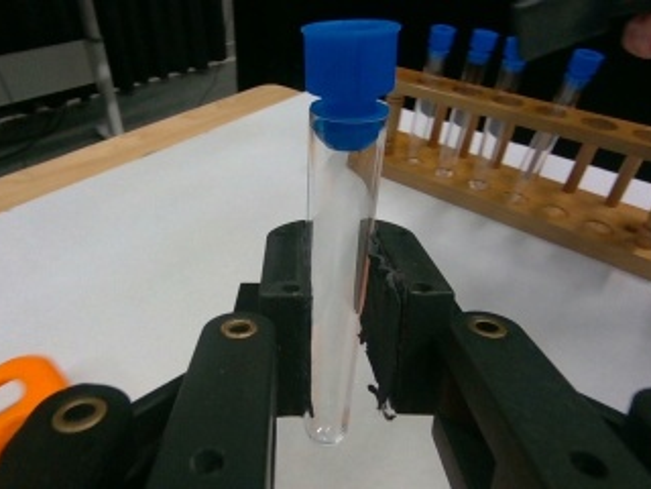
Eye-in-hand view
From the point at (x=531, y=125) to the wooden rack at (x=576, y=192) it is four inches.
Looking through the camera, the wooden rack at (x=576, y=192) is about fifteen inches away.
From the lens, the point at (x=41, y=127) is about seventy inches away.
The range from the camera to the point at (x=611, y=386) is ten inches.
